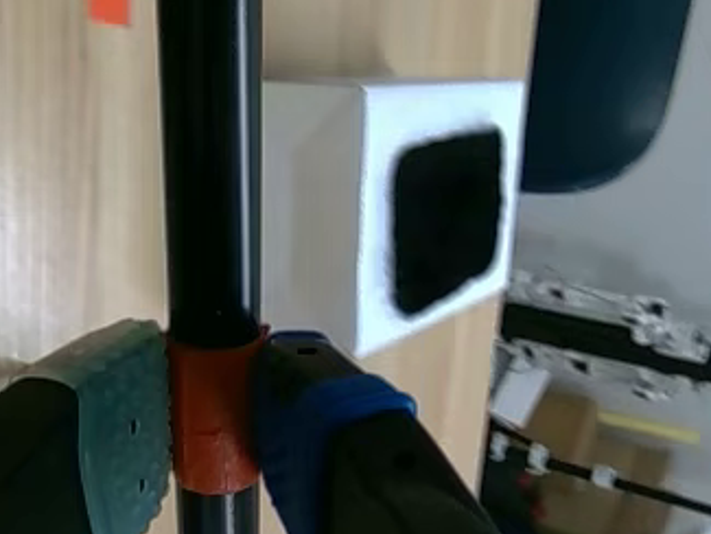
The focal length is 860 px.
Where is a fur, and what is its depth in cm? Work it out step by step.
Location: (445, 217)
Edge pixels: (448, 136), (448, 296)
Span in the image = 296 - 136 = 160 px
Actual span ≈ 7.8 cm
Depth = focal length · actual span / span in the image = 860 · 7.8 / 160 = 41.9 cm
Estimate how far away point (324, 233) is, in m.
0.358
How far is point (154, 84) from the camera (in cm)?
34.6
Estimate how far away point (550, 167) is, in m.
0.644
